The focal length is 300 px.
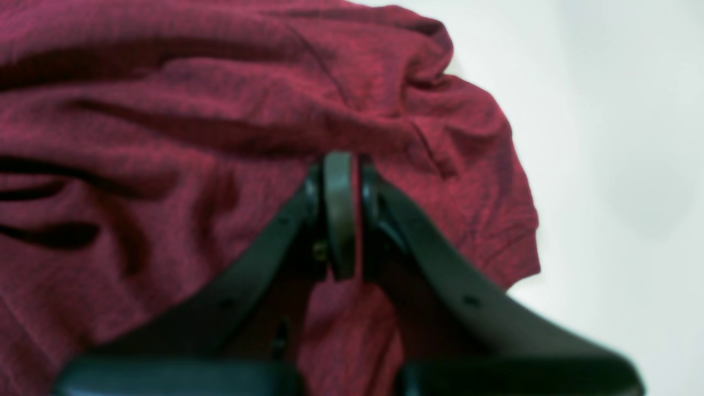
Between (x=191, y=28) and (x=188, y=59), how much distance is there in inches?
0.44

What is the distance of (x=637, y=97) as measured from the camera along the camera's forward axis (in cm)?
16.4

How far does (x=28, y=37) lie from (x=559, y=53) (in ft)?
0.781

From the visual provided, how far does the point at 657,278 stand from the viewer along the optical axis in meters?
0.149

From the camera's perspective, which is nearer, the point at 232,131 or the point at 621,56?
the point at 232,131

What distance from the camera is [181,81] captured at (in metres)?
0.119

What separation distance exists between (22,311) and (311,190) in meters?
0.120

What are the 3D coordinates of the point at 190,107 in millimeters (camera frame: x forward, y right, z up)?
(117, -63, 35)

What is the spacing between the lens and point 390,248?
0.278 ft

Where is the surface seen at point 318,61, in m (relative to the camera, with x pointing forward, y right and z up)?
(0.127, -0.015, 0.058)

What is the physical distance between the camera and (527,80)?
156 millimetres

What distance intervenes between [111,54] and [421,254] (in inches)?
5.32

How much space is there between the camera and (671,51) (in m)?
0.173

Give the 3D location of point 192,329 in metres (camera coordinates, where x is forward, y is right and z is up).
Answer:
(0.051, -0.027, -0.022)

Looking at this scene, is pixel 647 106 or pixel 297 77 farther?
pixel 647 106

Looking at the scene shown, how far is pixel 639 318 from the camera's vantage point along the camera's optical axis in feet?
0.474

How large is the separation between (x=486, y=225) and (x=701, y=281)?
12.7 cm

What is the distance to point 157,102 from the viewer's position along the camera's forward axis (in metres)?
0.116

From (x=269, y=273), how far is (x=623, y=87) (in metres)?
0.209

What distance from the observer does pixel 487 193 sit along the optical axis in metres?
0.136

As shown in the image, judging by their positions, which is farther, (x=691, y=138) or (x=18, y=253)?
(x=691, y=138)
